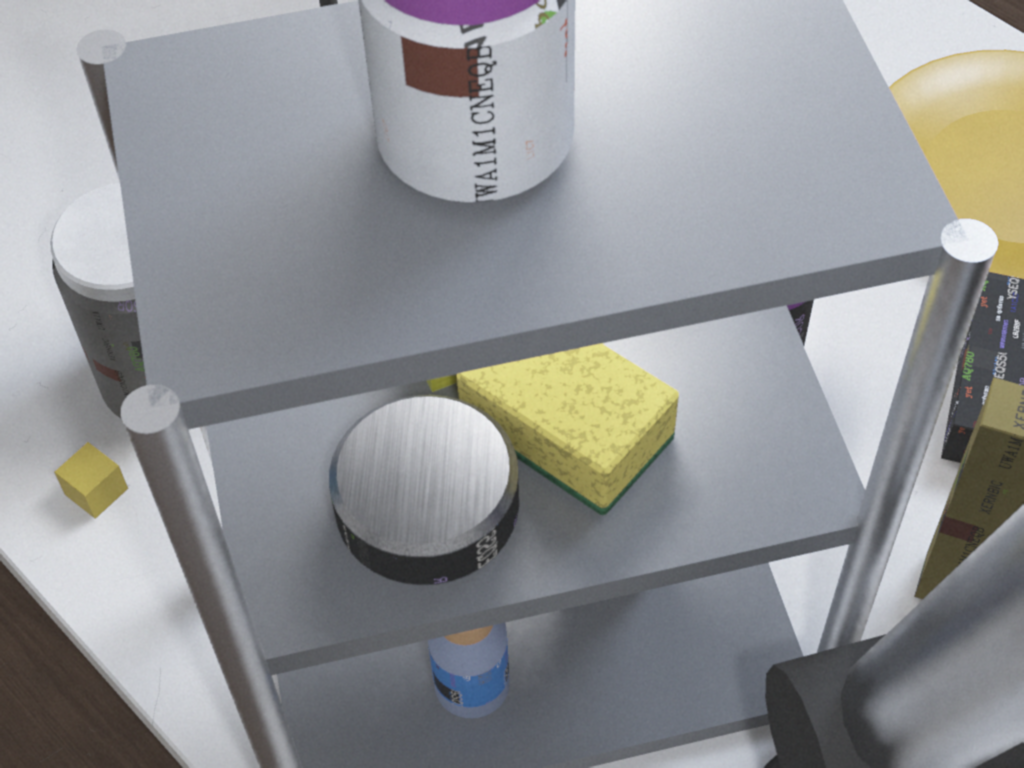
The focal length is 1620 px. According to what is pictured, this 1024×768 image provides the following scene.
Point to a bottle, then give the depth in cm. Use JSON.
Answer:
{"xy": [471, 670], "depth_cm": 85.5}

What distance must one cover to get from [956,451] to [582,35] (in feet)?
1.55

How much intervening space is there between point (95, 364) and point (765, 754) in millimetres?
462

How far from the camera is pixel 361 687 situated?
918 millimetres

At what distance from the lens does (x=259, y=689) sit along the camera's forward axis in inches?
28.07

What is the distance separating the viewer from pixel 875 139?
23.99 inches

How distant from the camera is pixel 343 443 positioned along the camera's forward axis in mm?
733

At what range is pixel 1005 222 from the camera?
3.672ft

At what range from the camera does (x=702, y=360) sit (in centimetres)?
79.8

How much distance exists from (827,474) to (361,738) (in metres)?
0.31

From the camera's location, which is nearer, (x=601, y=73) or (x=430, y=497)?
(x=601, y=73)

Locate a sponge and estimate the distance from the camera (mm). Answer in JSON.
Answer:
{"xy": [579, 418], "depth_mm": 733}

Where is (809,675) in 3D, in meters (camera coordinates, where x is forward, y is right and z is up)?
(0.717, 0.131, -0.129)

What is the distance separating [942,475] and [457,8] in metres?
0.59

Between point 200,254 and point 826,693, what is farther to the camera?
point 826,693

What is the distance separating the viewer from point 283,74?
2.087 ft

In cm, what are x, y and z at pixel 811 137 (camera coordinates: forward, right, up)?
(61.1, 11.3, 9.3)

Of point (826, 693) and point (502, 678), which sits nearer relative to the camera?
point (826, 693)

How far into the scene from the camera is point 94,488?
985 mm
